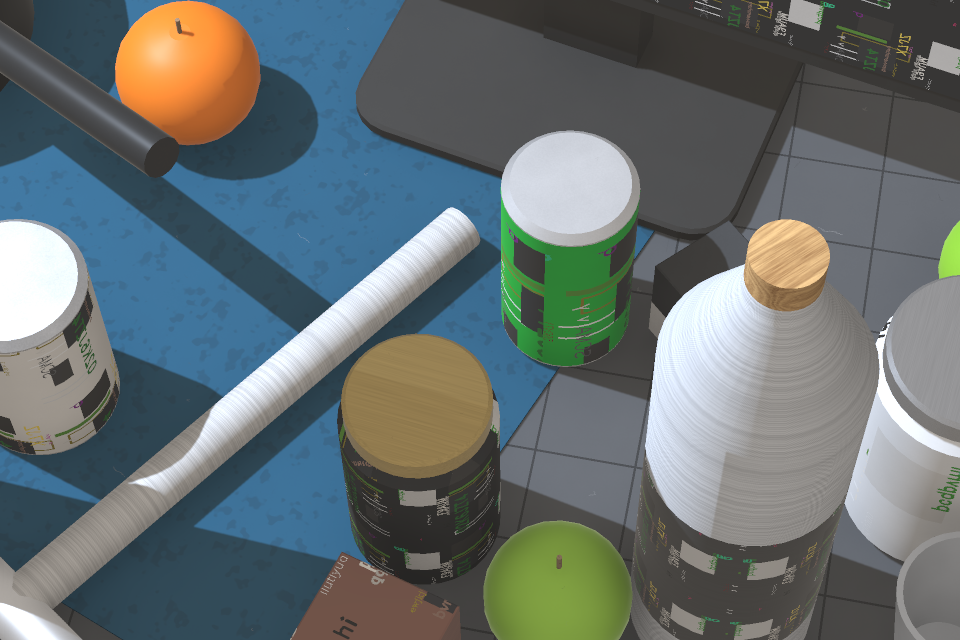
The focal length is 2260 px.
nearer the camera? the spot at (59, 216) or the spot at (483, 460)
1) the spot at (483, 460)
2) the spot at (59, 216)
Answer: 1
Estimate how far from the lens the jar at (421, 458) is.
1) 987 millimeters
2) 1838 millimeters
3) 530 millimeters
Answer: 1
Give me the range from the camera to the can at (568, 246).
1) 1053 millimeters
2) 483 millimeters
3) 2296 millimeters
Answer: 1
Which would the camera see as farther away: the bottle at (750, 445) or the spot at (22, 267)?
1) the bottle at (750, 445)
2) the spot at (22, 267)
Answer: 2
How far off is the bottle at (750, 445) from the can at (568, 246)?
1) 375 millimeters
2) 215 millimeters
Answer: 2
